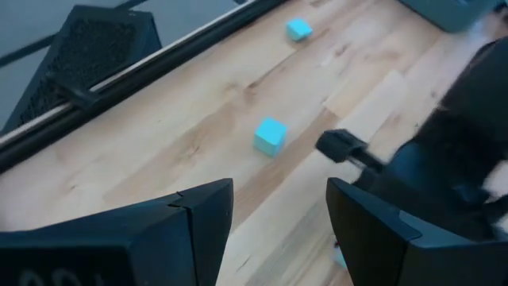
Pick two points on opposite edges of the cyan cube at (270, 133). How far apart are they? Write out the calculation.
Real span ≈ 4.1 cm
Endpoints: (261, 150), (279, 121)
Span in the image = √((279 - 261)² + (150 - 121)²) = 34 px
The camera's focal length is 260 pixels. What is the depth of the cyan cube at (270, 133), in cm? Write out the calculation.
Distance from the camera = focal length × real span / span in the image = 260 × 4.1 / 34 = 31.4 cm
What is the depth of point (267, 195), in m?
0.294
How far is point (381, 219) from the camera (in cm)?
6.8
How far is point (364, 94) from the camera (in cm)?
38.2
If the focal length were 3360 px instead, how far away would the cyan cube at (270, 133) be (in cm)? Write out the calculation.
Distance from the camera = focal length × real span / span in the image = 3360 × 4.1 / 34 = 405.2 cm
